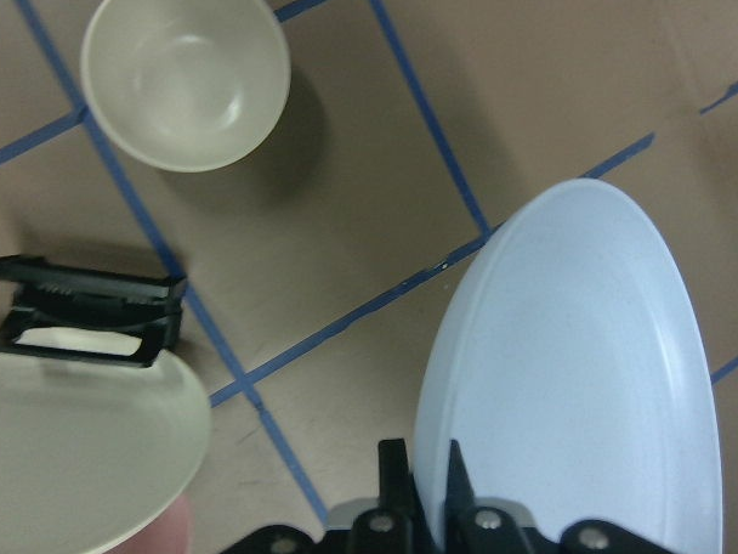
1. Tell me how far into the scene the spot at <647, 298> sits, measured from the camera. I need it in inches. A rough figure will do. Format: JSON
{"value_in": 10}
2. Tell me how far into the scene the spot at <592, 306> sits, measured from the camera. I need it in inches. A rough figure will do. Format: JSON
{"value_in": 9}
3. Tell me how far into the scene the spot at <497, 158> sits, measured from the camera. I need it in inches. A rough figure will do. Format: JSON
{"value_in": 19}
4. Tell me how far into the scene the spot at <407, 391> sits, measured from the camera. I need it in inches. A rough figure will do. Format: JSON
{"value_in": 19}
